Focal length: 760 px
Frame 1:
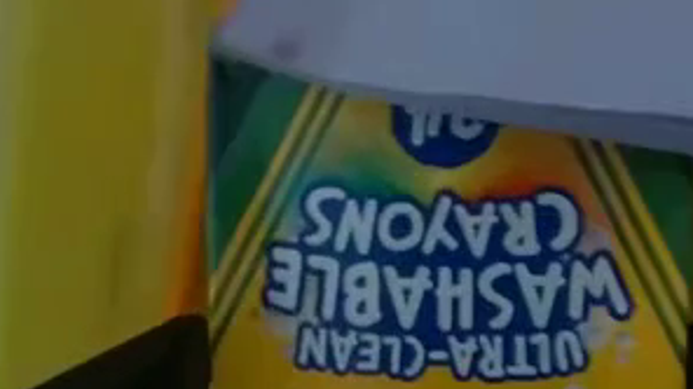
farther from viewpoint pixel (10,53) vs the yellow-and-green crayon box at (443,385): pixel (10,53)
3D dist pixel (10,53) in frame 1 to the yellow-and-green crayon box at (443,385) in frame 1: 12 centimeters
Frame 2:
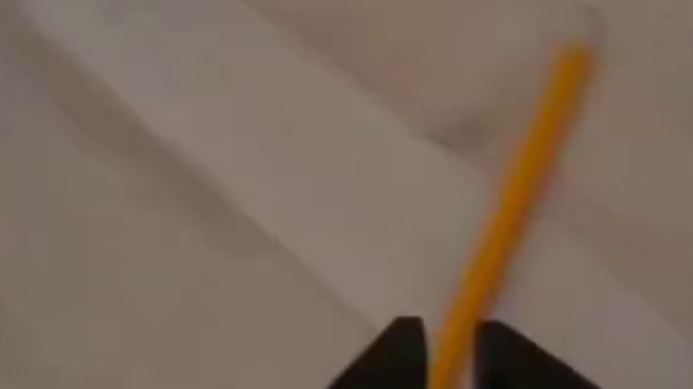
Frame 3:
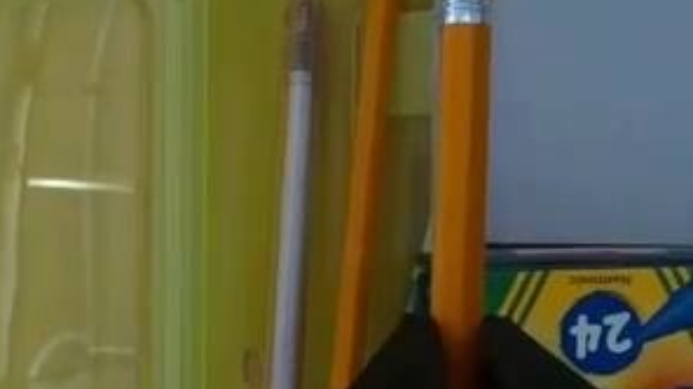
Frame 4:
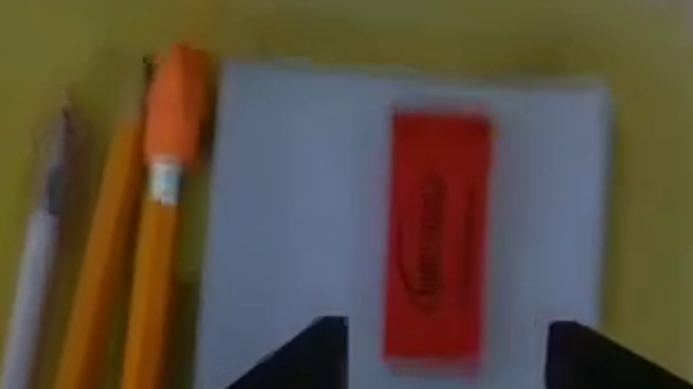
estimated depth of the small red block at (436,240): 14 centimeters
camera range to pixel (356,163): 15 centimeters
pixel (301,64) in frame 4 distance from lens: 16 centimeters
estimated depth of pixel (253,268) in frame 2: 20 centimeters
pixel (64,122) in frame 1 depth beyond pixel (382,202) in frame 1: 6 centimeters
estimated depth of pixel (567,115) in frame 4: 14 centimeters
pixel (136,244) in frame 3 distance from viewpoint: 21 centimeters
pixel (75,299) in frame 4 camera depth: 15 centimeters
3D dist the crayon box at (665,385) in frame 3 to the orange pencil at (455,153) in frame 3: 8 centimeters
